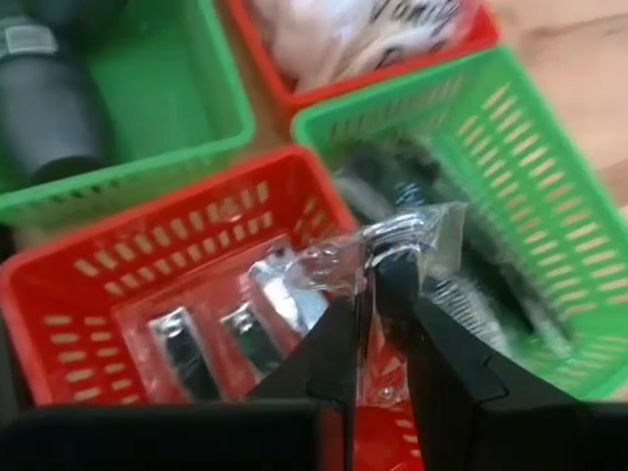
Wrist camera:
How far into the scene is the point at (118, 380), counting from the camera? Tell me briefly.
That's 17.4 cm.
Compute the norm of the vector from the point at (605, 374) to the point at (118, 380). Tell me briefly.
Somewhere around 19.4 cm.
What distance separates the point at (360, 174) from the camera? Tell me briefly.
It's about 18.4 cm away.
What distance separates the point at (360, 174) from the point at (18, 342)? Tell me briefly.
It's about 13.5 cm.
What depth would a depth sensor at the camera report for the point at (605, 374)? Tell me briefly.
15.7 cm.
